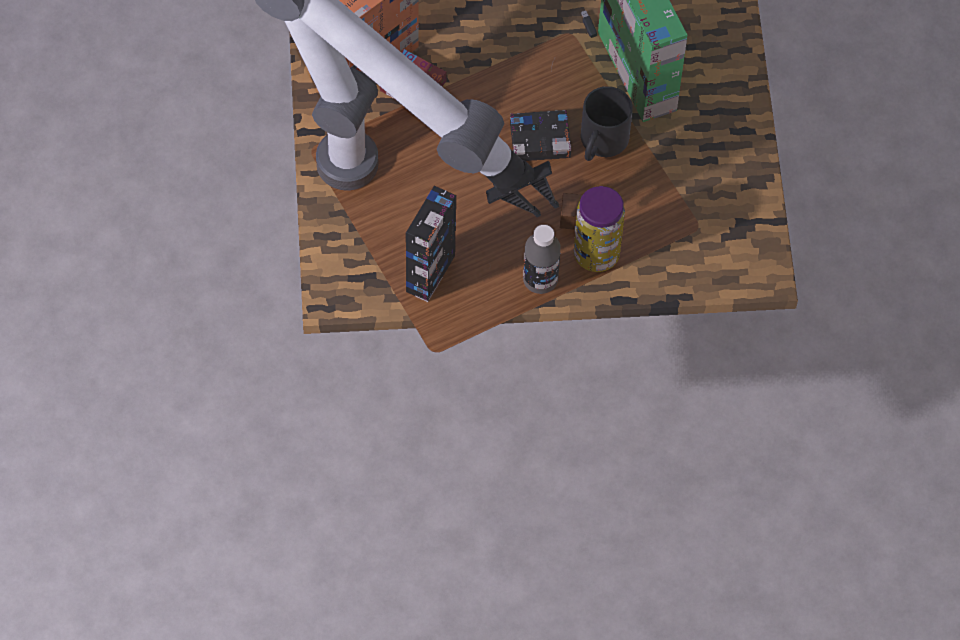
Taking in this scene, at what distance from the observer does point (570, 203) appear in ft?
15.63

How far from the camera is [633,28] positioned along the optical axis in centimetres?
475.8

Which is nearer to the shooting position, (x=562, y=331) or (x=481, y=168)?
(x=481, y=168)

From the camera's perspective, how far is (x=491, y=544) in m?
5.45

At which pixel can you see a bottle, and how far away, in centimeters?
(541, 260), 464.6 centimeters

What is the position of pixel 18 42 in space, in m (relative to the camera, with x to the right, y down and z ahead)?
(-0.891, -0.536, 5.929)

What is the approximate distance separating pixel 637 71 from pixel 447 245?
1.399ft

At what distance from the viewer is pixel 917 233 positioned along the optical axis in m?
5.76

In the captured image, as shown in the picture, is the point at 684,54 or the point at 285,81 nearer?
the point at 684,54

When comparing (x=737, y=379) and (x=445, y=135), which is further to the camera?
(x=737, y=379)

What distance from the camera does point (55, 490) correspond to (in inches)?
215.76

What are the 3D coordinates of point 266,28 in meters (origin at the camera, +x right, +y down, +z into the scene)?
(-0.414, -0.565, 5.955)

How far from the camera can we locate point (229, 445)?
18.139 feet

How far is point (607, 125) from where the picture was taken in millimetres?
4876

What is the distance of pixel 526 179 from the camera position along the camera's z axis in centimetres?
460.5

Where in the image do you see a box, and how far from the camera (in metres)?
[540, 135], 4.836 metres

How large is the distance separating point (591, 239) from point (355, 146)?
397 mm

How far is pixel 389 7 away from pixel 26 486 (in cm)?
125.2

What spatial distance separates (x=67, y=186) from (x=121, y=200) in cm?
10.7
